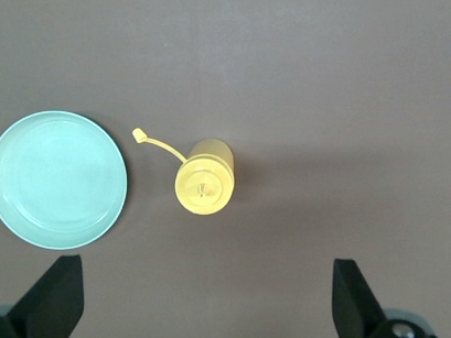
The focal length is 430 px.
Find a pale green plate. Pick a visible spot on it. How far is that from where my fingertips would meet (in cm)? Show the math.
Where the fingertips would meet: at (211, 269), depth ~ 16.4 cm
Pale green plate: at (56, 172), depth ~ 61.2 cm
Forward = object depth - fingertip depth = 61.2 - 16.4 = 44.8 cm
Right of the fingertips ~ -25.3 cm
Down from the fingertips ~ 2.4 cm
Distance = sqrt(forward**2 + right**2 + down**2) = sqrt(44.8**2 + (-25.3)**2 + 2.4**2) = 51.5 cm
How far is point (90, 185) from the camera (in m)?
0.61
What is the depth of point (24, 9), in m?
0.60
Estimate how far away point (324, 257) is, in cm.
62.2
